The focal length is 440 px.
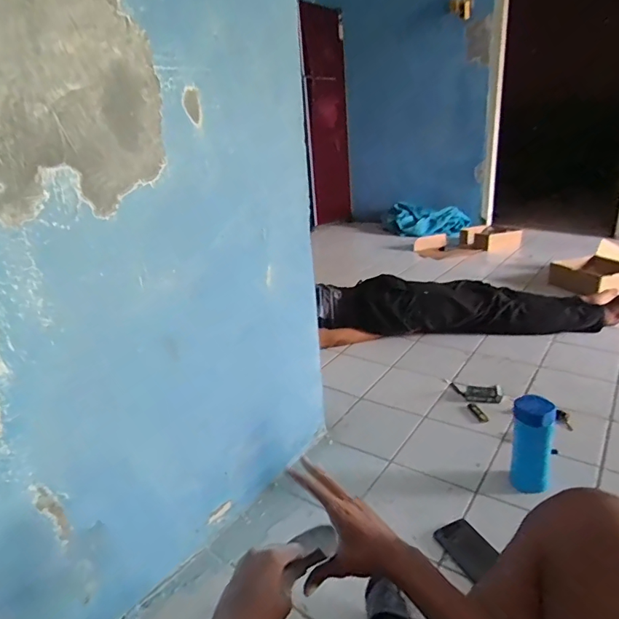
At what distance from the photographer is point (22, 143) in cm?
52.4

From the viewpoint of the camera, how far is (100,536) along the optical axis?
715 millimetres

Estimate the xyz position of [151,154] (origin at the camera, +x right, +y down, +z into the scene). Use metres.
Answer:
(-0.235, -0.232, 0.660)

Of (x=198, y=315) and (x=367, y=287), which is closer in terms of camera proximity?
(x=198, y=315)

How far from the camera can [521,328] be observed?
61.94 inches

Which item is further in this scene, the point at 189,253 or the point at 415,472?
the point at 415,472

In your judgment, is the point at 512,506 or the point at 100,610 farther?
the point at 512,506

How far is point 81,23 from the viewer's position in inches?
21.86

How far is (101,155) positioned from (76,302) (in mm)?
204

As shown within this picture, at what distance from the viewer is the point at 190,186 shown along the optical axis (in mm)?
731

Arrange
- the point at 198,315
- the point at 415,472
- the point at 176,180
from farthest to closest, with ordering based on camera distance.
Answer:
the point at 415,472, the point at 198,315, the point at 176,180

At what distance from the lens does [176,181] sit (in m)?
0.706

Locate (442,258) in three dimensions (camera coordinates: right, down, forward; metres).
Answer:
(0.840, -0.321, 2.794)

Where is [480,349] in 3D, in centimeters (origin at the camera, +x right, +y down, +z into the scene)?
(61.1, 14.4, 158.5)

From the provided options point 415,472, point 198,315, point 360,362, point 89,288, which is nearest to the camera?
point 89,288

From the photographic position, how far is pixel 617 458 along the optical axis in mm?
1006

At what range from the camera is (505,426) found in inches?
44.93

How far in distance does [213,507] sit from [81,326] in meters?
0.493

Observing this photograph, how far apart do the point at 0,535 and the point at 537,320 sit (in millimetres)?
1586

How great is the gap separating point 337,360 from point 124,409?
98.0 centimetres

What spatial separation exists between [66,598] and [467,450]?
0.844m

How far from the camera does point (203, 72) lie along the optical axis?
691 mm

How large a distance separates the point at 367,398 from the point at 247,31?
101.2 cm
